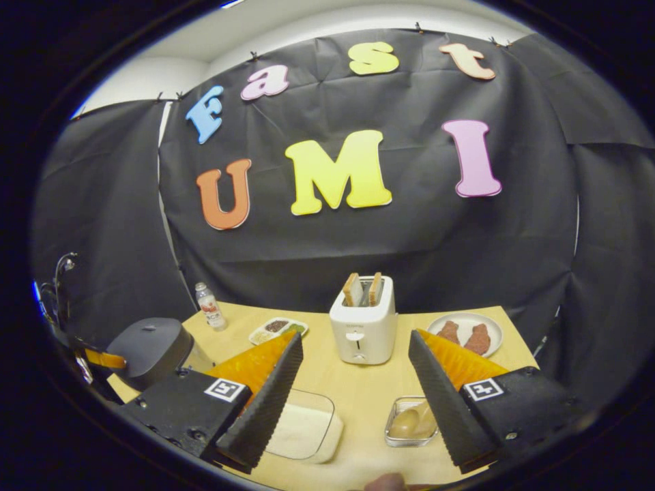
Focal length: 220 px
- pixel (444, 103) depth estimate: 553 millimetres.
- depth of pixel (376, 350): 414 millimetres.
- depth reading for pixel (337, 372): 433 millimetres.
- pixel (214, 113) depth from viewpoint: 770 millimetres.
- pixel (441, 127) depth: 585 millimetres.
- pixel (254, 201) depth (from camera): 824 millimetres.
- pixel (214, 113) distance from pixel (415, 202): 1031 millimetres.
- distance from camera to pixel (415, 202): 668 millimetres.
